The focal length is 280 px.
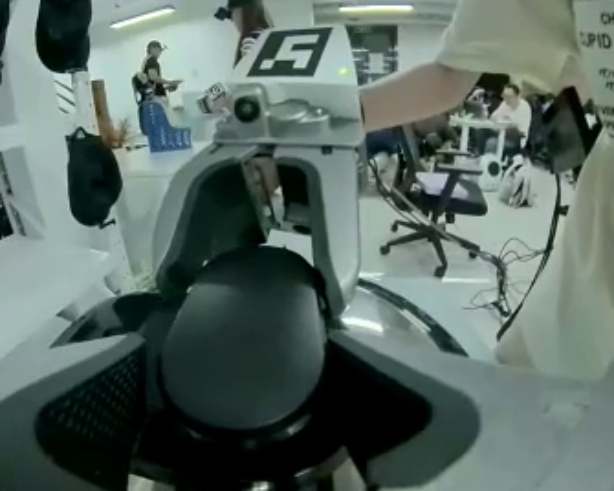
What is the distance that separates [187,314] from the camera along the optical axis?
102mm

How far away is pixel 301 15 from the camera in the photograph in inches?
136.58

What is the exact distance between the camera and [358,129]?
0.538 feet

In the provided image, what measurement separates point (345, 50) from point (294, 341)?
0.567 feet

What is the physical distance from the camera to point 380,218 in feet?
8.139

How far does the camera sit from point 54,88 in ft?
2.289

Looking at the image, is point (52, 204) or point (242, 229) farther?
point (52, 204)

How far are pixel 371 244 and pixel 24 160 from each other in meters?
2.110

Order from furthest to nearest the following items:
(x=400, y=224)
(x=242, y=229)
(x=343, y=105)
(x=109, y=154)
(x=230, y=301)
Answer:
(x=400, y=224) → (x=109, y=154) → (x=242, y=229) → (x=343, y=105) → (x=230, y=301)

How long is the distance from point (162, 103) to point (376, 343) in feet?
5.366

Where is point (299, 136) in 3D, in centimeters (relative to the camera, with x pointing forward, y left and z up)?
(16.6, 0.3, 6.8)

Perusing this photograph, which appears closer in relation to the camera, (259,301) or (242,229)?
(259,301)

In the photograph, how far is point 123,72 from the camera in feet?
11.143

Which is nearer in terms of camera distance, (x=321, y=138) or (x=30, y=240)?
(x=321, y=138)

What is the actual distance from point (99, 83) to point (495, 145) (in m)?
5.340

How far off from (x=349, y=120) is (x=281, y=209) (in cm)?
8.4

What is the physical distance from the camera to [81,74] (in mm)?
463

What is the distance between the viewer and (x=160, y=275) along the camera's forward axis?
121 mm

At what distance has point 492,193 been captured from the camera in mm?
3053

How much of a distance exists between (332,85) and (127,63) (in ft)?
17.167

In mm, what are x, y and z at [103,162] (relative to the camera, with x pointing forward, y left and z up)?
(541, 496, 197)

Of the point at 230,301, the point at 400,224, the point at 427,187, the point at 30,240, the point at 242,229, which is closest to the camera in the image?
the point at 230,301

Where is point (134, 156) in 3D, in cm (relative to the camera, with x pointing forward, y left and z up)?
(130.8, 96.5, 49.1)
